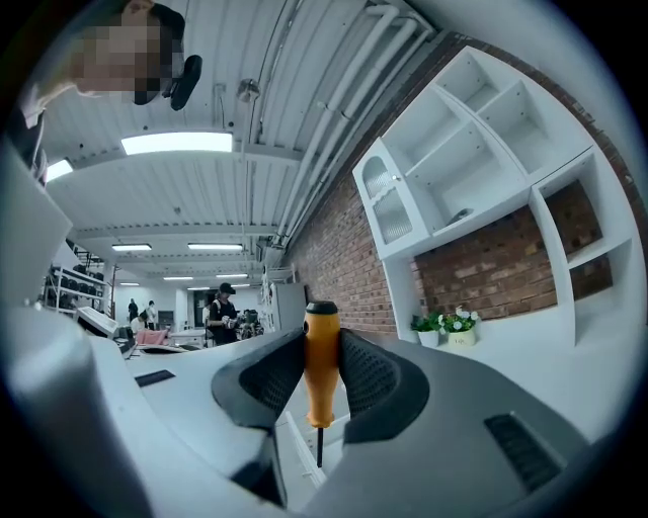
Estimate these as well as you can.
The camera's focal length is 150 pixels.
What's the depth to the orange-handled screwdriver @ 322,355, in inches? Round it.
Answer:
4 inches
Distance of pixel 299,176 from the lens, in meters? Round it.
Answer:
1.67 meters
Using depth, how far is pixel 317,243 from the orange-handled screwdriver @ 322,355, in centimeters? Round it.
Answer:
221 centimeters
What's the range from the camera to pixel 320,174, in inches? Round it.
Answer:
69 inches
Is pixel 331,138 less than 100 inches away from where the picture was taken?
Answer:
Yes
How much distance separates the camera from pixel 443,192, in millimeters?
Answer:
662 millimeters
